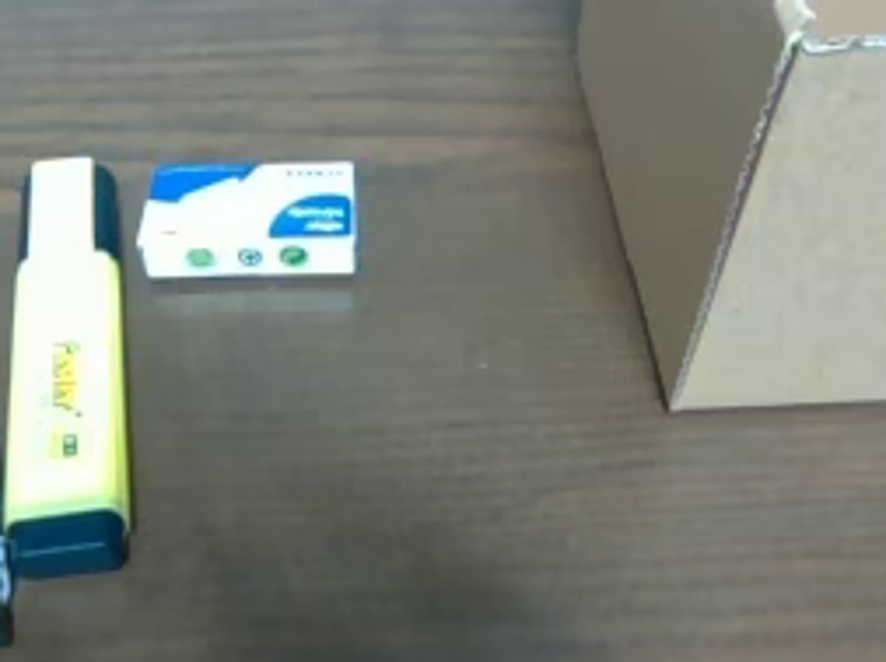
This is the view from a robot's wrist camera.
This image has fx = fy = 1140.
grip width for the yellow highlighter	2.5 cm
